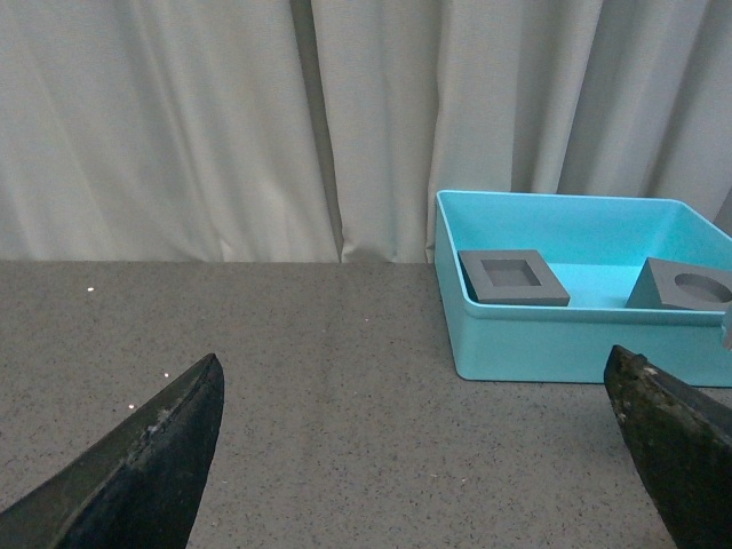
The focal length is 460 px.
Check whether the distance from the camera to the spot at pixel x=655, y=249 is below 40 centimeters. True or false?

false

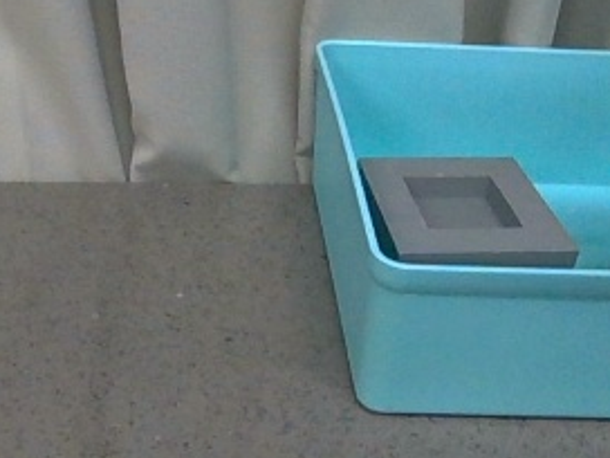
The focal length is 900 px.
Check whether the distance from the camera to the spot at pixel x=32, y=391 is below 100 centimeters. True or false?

true

